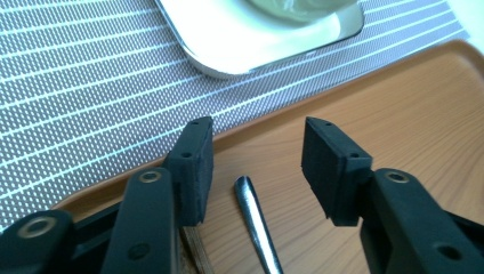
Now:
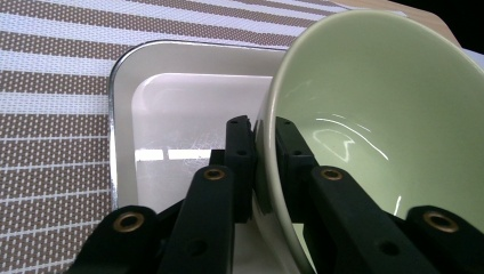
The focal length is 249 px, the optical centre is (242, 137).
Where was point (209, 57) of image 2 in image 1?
out of view
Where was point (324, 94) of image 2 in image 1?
out of view
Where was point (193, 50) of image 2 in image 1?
out of view
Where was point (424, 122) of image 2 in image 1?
out of view
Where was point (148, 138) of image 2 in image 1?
out of view
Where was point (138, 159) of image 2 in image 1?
out of view
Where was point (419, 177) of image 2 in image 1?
out of view
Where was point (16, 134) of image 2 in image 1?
out of view
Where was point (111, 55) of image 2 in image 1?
out of view
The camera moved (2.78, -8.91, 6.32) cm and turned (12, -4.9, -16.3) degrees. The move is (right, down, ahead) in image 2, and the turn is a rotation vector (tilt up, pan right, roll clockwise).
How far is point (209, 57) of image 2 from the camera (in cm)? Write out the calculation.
Match in image 1: out of view, so can't triangulate
Depth by eye ≈ 14.0 cm
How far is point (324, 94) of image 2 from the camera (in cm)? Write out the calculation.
Match in image 1: out of view, so can't triangulate
Depth by eye ≈ 13.5 cm
